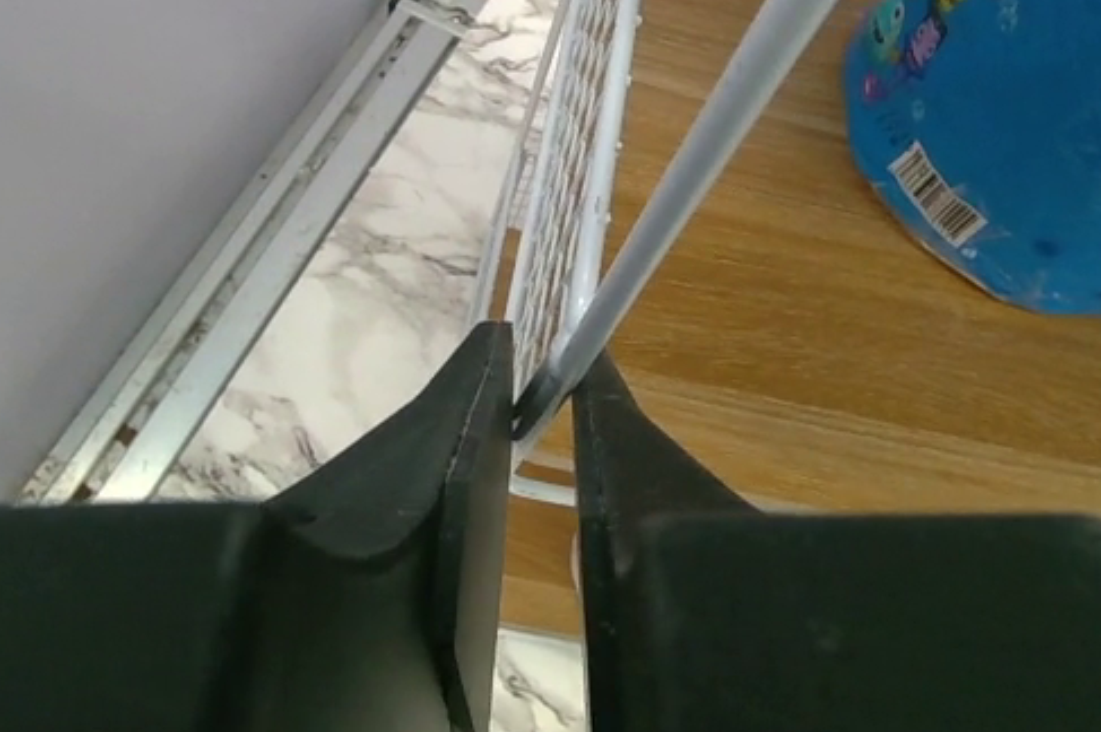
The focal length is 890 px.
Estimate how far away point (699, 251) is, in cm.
20.4
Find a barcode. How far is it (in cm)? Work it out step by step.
Location: (948, 213)
Endpoints: (900, 156), (971, 237)
Apparent size = √((971 - 900)² + (237 - 156)²) = 108 px
Physical size ≈ 2.5 cm
Depth = focal length · physical size / apparent size = 890 · 2.5 / 108 = 20.6 cm
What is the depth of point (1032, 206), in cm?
18.7
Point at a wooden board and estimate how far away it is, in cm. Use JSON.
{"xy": [812, 353], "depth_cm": 19.8}
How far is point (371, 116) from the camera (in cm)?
51.1
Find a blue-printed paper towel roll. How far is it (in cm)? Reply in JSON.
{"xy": [1072, 73], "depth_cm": 16.5}
